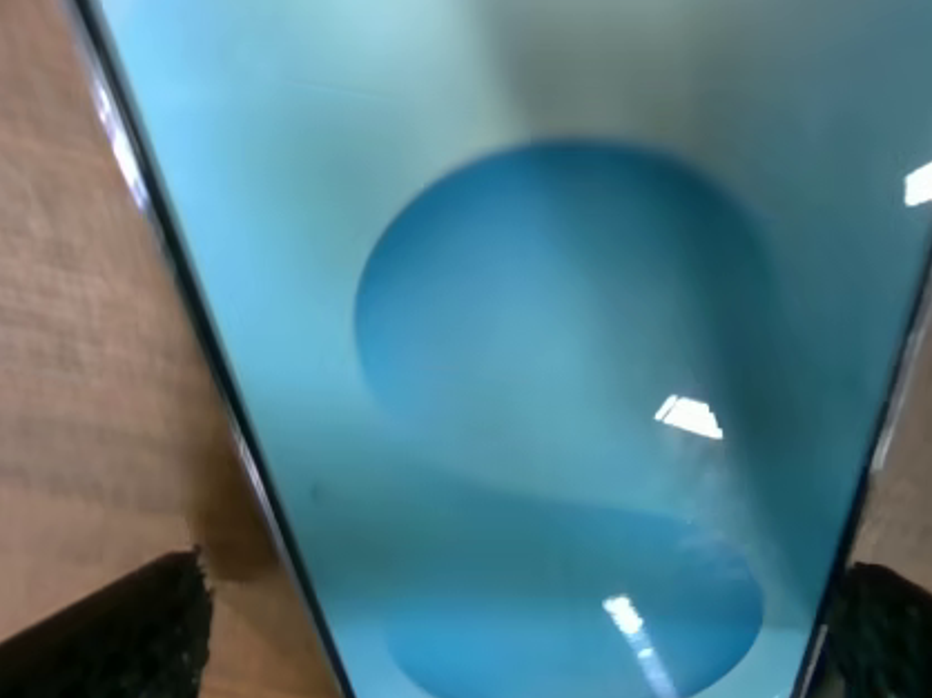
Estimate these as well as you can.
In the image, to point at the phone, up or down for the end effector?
Up

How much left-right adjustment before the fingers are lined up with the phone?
Right 0.3 cm

